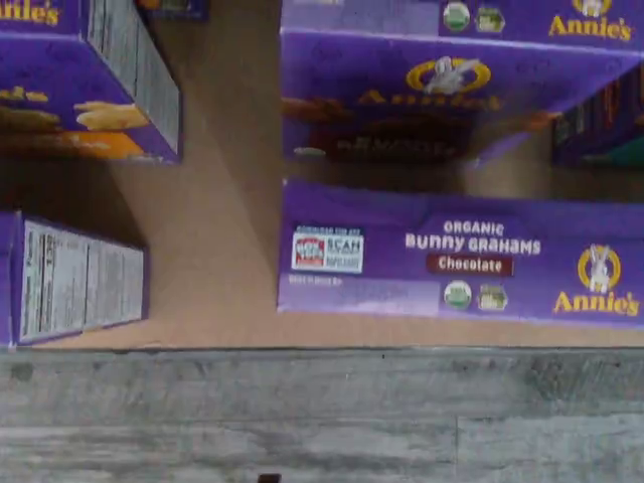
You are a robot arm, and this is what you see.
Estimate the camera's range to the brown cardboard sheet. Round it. The brown cardboard sheet lies at roughly 41 cm from the camera.
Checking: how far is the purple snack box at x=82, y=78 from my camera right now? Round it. The camera sees the purple snack box at x=82, y=78 at a depth of 25 cm.
